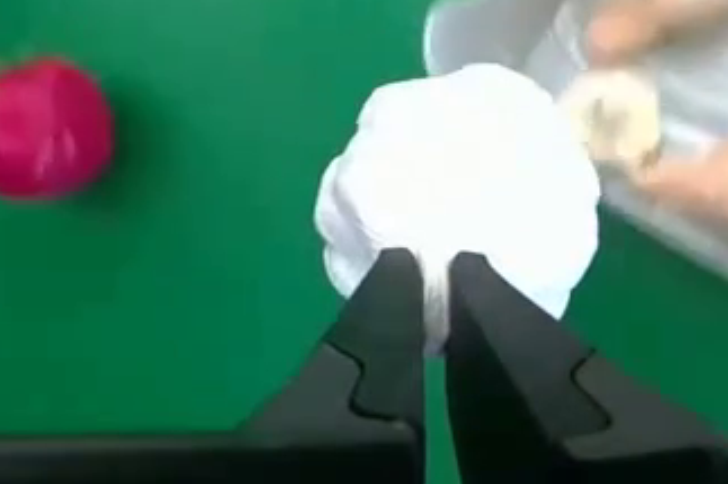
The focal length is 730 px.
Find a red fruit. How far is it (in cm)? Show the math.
Location: (28, 118)
Edge pixels: (9, 68), (52, 196)
Apparent size = sqrt((52 - 9)^2 + (196 - 68)^2) = 135 px
Physical size ≈ 5.8 cm
Depth = focal length * physical size / apparent size = 730 * 5.8 / 135 = 31.4 cm
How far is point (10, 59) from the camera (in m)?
0.401
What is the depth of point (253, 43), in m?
0.337
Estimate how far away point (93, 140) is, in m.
0.321
